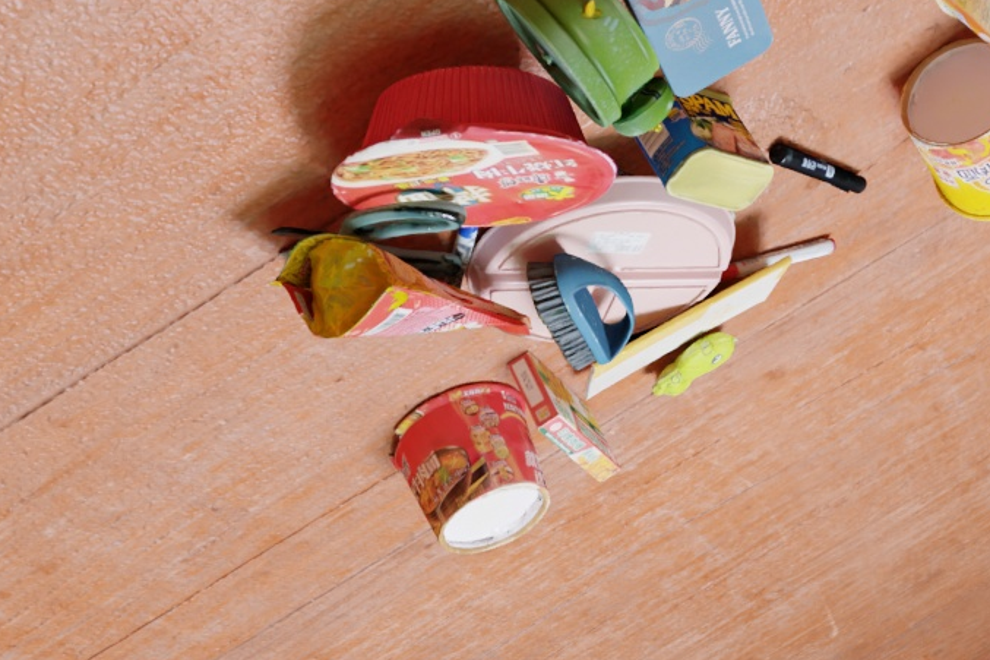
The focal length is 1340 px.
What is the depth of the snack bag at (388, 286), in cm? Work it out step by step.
Edges: (302, 319), (523, 316)
True size across the line of sight ≈ 16.7 cm
Apparent size = √((523 - 302)² + (319 - 316)²) = 221 px
Distance = focal length × true size / apparent size = 1340 × 16.7 / 221 = 101.3 cm
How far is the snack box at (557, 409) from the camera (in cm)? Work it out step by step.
Edges: (509, 362), (616, 471)
True size across the line of sight ≈ 14.6 cm
Apparent size = √((616 - 509)² + (471 - 362)²) = 153 px
Distance = focal length × true size / apparent size = 1340 × 14.6 / 153 = 127.9 cm
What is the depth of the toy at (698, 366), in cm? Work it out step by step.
Edges: (652, 392), (732, 335)
True size across the line of sight ≈ 9.8 cm
Apparent size = √((732 - 652)² + (392 - 335)²) = 98 px
Distance = focal length × true size / apparent size = 1340 × 9.8 / 98 = 134.0 cm
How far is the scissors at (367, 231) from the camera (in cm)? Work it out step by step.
Edges: (276, 229), (460, 279)
True size across the line of sight ≈ 14.1 cm
Apparent size = √((460 - 276)² + (279 - 229)²) = 191 px
Distance = focal length × true size / apparent size = 1340 × 14.1 / 191 = 98.9 cm
